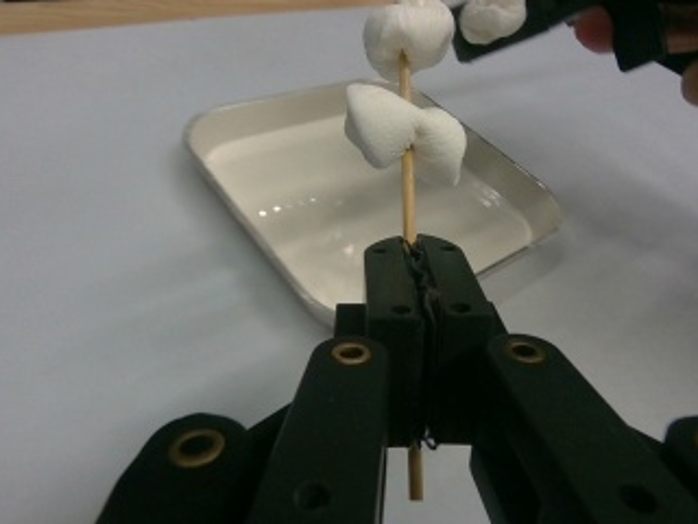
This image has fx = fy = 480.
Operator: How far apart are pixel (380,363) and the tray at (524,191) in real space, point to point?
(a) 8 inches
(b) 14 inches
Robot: a
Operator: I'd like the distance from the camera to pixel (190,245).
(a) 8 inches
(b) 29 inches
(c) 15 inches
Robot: a
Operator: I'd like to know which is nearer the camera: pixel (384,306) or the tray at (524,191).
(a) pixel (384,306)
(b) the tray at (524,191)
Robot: a
